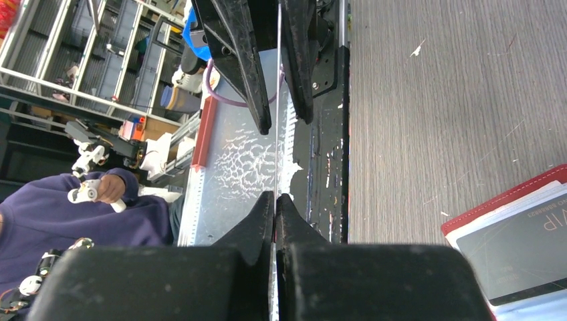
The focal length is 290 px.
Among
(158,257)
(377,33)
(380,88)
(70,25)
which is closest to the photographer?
(158,257)

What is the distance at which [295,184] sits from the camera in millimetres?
449

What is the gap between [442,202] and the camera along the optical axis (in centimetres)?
27.4

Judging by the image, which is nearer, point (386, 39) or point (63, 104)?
point (386, 39)

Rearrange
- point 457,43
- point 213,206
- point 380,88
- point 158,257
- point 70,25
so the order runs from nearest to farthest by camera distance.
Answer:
point 158,257 < point 457,43 < point 380,88 < point 213,206 < point 70,25

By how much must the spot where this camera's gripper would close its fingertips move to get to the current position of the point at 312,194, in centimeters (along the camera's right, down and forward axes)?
(5.0, 2.6, 26.7)

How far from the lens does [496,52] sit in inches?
10.51

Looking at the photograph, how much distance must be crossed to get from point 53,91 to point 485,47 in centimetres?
412.4

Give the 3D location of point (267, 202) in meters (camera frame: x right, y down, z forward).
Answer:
(-0.006, 0.017, 0.124)

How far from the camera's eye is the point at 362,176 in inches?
14.07

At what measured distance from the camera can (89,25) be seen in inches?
134.07

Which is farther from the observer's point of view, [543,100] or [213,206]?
[213,206]

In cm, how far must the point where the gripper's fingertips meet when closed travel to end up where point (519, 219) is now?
19.7

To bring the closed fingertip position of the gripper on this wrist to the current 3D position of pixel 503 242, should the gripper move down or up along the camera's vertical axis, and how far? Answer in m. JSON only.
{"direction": "down", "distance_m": 0.042}

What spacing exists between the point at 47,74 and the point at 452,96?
4112 mm

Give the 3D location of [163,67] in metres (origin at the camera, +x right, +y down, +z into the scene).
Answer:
(-1.511, -1.256, 3.730)

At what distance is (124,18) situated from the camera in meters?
3.609

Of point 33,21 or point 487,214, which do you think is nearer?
point 487,214

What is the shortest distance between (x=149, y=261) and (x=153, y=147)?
1.060 meters

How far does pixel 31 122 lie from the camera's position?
3.450 meters

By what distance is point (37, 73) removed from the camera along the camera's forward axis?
10.246 ft

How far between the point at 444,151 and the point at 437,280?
29.3 cm

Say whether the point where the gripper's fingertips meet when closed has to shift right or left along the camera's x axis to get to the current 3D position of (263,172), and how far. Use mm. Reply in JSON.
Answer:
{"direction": "left", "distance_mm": 27}

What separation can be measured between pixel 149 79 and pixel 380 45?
3.813m

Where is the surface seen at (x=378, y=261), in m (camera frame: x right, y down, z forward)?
(0.011, 0.011, 0.033)

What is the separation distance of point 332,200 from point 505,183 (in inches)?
7.56

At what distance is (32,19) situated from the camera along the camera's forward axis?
10.292ft
